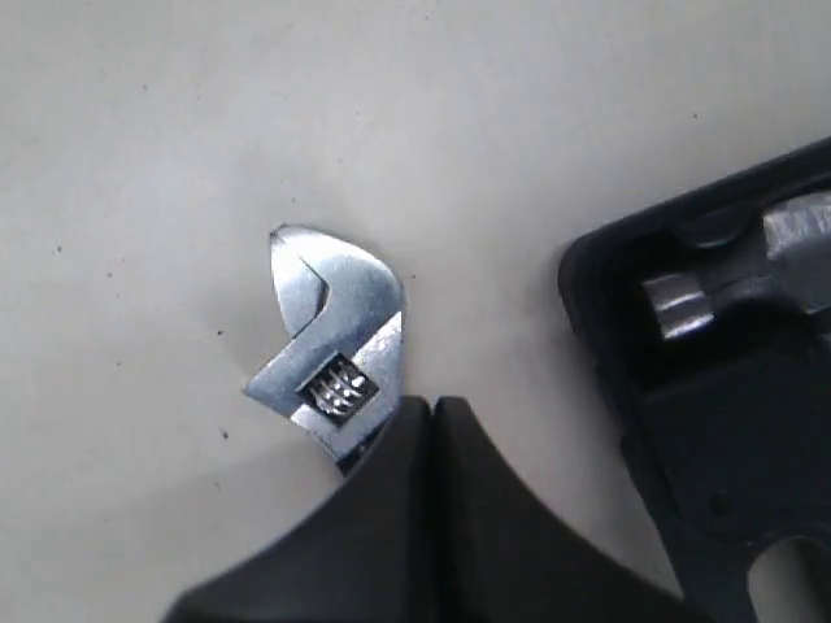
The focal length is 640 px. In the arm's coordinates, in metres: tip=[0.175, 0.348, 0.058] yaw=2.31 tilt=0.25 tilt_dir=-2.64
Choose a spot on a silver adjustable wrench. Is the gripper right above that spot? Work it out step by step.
Silver adjustable wrench: at (330, 339)
Spot straight below the gripper: (403, 379)
Error right in the image: about -0.021 m
Error up in the image: about 0.011 m
Image right, in the arm's axes = (cos(yaw), sin(yaw)) = (cos(2.31), sin(2.31)) = (-0.674, 0.739)
Image up, in the arm's axes = (-sin(yaw), cos(yaw)) = (-0.739, -0.674)
Move = error right * image right + error up * image up = -0.021 * (-0.674, 0.739) + 0.011 * (-0.739, -0.674) = (0.006, -0.023) m
Goal = tip + move = (0.175, 0.348) + (0.006, -0.023) = (0.181, 0.325) m
Distance to move = sqrt(0.006^2 + (-0.023)^2) = 0.024 m
Lined up (within 0.02 m)? 0.024 >= 0.02, so no
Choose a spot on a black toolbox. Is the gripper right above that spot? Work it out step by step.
Black toolbox: at (727, 428)
Spot straight below the gripper: (403, 379)
Error right in the image: about 0.076 m
Error up in the image: about -0.004 m
Image right, in the arm's axes = (cos(yaw), sin(yaw)) = (cos(2.31), sin(2.31)) = (-0.674, 0.739)
Image up, in the arm's axes = (-sin(yaw), cos(yaw)) = (-0.739, -0.674)
Move = error right * image right + error up * image up = 0.076 * (-0.674, 0.739) + (-0.004) * (-0.739, -0.674) = (-0.048, 0.059) m
Goal = tip + move = (0.175, 0.348) + (-0.048, 0.059) = (0.127, 0.407) m
Distance to move = sqrt((-0.048)^2 + 0.059^2) = 0.076 m
Lined up (within 0.02 m)? 0.076 >= 0.02, so no
